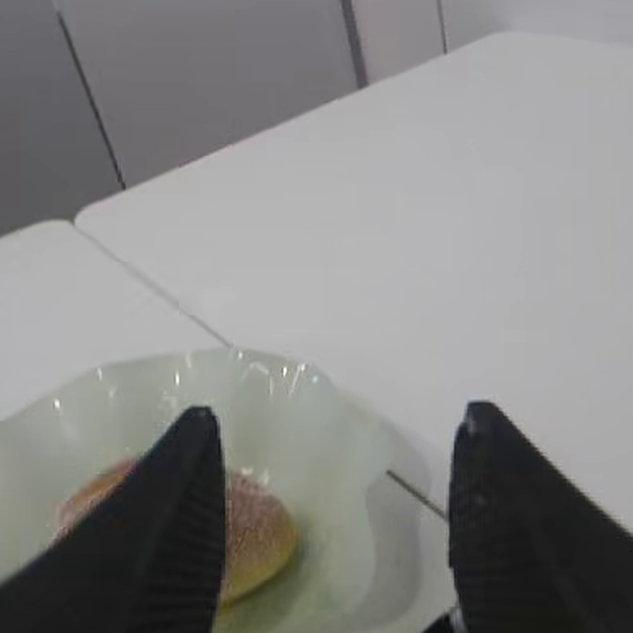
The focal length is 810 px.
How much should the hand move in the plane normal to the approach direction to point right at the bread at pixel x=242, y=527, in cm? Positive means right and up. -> -3.5, -17.0
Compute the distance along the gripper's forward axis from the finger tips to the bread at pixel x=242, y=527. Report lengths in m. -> 0.164
